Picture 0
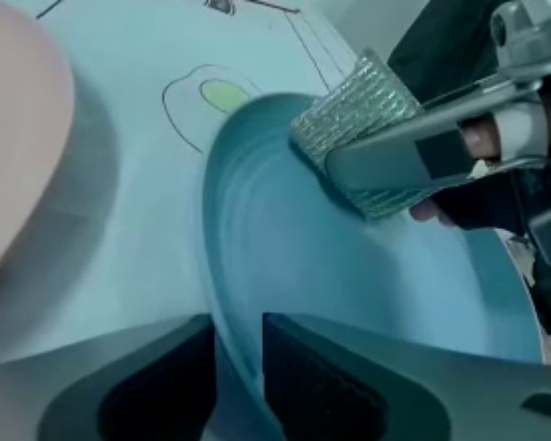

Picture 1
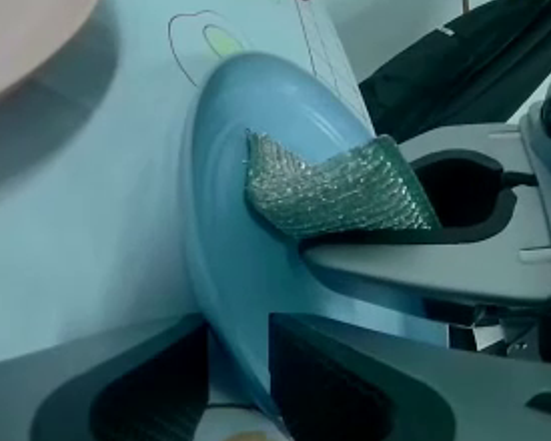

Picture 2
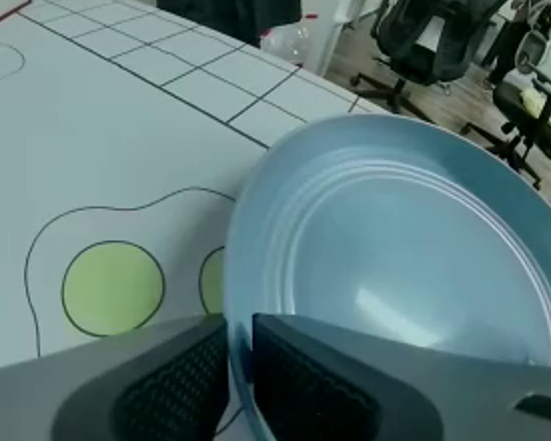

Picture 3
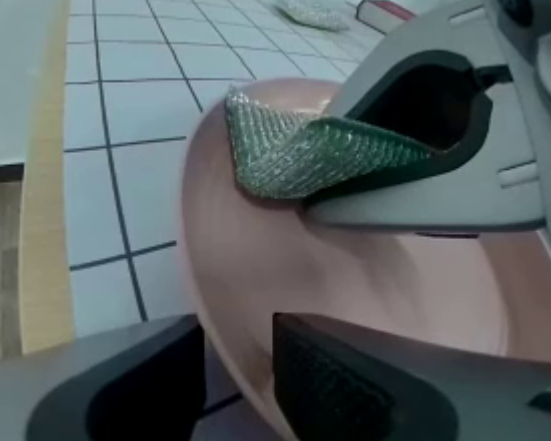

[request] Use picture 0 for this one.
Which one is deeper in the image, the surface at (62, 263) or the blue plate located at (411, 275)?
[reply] The blue plate located at (411, 275), I'd say.
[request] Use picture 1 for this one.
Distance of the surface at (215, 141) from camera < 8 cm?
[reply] nope
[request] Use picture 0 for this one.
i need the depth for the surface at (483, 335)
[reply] Roughly 19.2 cm from the viewpoint.
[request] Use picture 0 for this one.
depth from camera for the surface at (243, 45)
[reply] Estimated at 29.4 cm.
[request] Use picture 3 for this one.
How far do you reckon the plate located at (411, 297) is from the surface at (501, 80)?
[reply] Around 11.2 cm, point to point.
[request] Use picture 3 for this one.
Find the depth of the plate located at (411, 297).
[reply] I'd estimate 15.7 cm.
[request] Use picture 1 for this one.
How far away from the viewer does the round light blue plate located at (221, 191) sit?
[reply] The round light blue plate located at (221, 191) sits about 14.1 cm away.
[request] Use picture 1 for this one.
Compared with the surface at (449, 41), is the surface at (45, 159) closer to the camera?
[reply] yep
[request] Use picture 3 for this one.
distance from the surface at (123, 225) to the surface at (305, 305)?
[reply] About 8.8 cm apart.
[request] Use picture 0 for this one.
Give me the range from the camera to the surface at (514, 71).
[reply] It's roughly 11.6 cm from the lens.
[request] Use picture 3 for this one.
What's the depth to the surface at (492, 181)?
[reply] Close to 8.8 cm.
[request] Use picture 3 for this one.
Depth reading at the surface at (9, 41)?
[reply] 47.0 cm.
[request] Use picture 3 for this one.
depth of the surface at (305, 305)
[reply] Its depth is about 13.6 cm.
